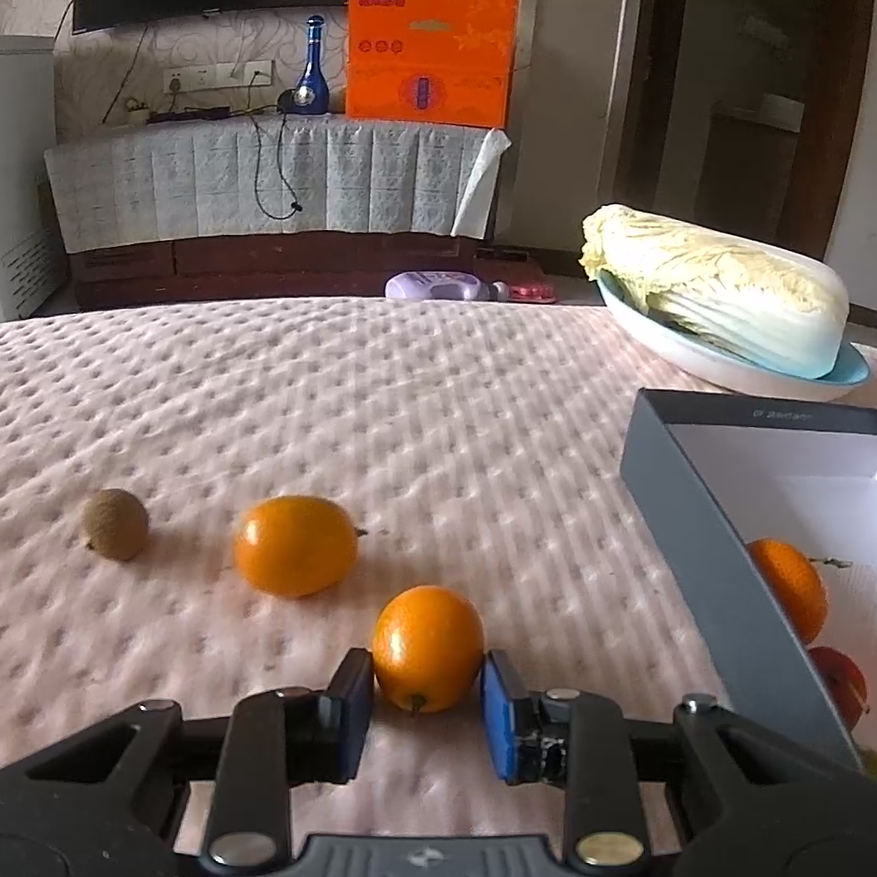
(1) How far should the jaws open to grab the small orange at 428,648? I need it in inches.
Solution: 1.1 in
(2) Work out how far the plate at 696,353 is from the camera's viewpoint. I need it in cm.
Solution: 31.5 cm
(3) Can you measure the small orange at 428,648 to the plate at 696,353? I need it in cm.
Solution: 25.8 cm
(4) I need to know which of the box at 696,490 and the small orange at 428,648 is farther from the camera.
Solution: The box
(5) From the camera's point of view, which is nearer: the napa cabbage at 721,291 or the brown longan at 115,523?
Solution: The brown longan
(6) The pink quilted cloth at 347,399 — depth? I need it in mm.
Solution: 295 mm
